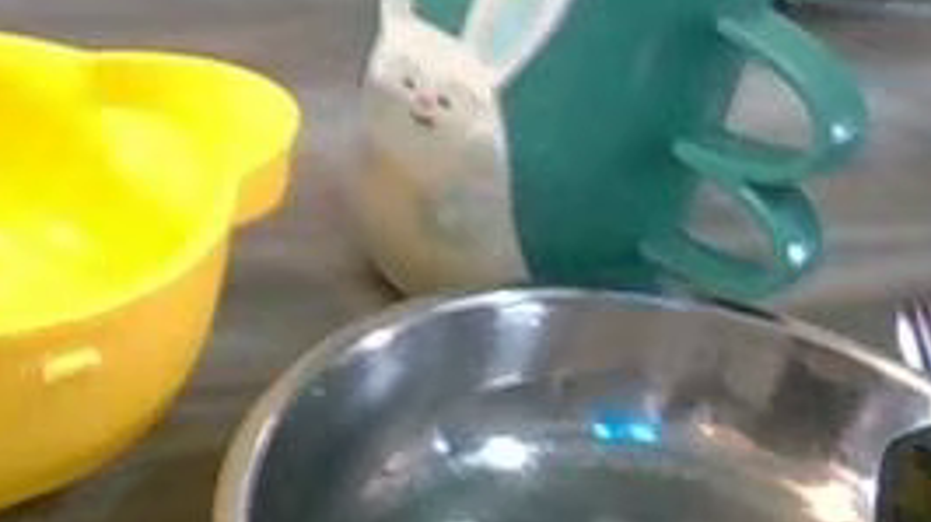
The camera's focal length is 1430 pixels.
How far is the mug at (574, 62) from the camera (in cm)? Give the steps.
Physical size ~ 9.3 cm
Edges: (373, 56), (852, 71)
Apparent size = sqrt((852 - 373)**2 + (71 - 56)**2) = 479 px
Distance = focal length * physical size / apparent size = 1430 * 9.3 / 479 = 27.8 cm
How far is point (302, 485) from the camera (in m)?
0.238
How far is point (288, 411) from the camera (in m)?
0.238
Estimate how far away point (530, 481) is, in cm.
26.7
